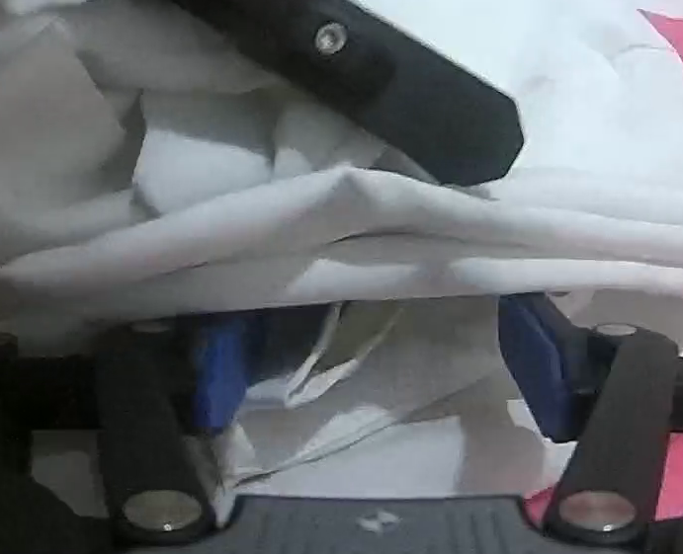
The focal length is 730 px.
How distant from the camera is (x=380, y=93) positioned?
0.123m

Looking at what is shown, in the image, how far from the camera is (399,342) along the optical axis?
0.525 feet

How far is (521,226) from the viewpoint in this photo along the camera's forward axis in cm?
13.7

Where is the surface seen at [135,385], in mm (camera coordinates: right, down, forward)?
(-23, 13, 83)

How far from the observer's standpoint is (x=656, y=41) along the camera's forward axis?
10.15 inches

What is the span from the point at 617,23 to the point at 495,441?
0.610 feet

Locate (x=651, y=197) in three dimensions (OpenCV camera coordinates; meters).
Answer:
(0.074, -0.017, 0.165)

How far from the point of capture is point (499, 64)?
0.238 m

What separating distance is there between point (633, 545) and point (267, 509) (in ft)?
0.104

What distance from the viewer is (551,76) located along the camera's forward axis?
23.4 centimetres

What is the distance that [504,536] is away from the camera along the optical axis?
0.059 metres

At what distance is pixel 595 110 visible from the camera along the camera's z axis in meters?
0.226

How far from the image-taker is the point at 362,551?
0.191 feet

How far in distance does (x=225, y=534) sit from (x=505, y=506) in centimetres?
2.4

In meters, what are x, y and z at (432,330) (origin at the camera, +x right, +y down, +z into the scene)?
(0.020, 0.012, 0.161)
